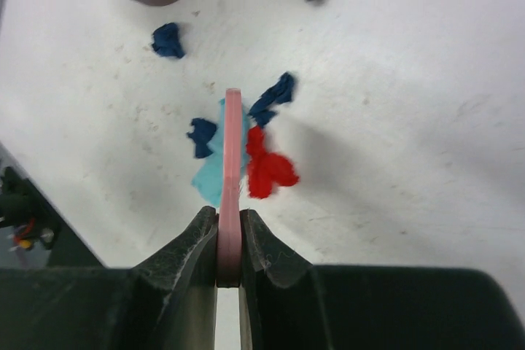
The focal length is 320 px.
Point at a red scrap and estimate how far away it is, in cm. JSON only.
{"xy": [270, 167], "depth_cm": 36.4}
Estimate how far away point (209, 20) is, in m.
0.390
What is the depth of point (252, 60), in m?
0.366
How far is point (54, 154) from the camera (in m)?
0.581
